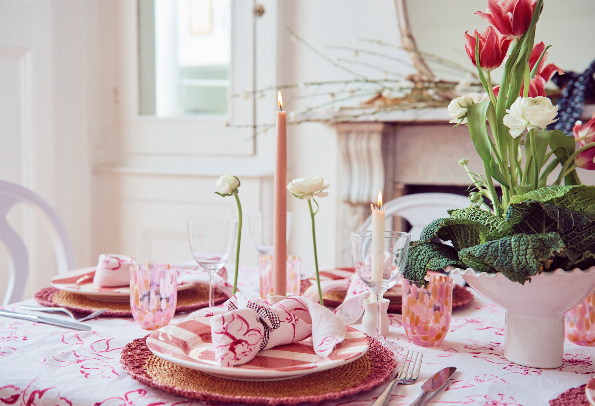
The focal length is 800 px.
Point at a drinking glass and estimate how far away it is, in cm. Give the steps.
Position in the image: (388, 267)
Opposite edges: (379, 341), (384, 231)
Size in the image = √((384 − 379)² + (341 − 231)²) = 110 px
Physical size ≈ 16.1 cm
Depth = focal length × physical size / size in the image = 800 × 16.1 / 110 = 117.1 cm
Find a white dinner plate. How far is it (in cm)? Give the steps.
Position in the image: (262, 365)
Opposite edges: (148, 346), (360, 356)
Size in the image = √((360 − 148)² + (356 − 346)²) = 212 px
Physical size ≈ 28.7 cm
Depth = focal length × physical size / size in the image = 800 × 28.7 / 212 = 108.3 cm
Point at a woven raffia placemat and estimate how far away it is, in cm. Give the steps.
Position in the image: (260, 391)
Opposite edges: (122, 365), (386, 379)
Size in the image = √((386 − 122)² + (379 − 365)²) = 264 px
Physical size ≈ 34.1 cm
Depth = focal length × physical size / size in the image = 800 × 34.1 / 264 = 103.3 cm
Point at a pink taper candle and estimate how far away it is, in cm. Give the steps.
Position in the image: (279, 206)
Opposite edges: (279, 92), (279, 294)
Size in the image = 294 − 92 = 202 px
Physical size ≈ 30.8 cm
Depth = focal length × physical size / size in the image = 800 × 30.8 / 202 = 122.0 cm
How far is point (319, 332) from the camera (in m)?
1.106
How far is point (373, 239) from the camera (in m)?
1.158
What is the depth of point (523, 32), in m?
1.094
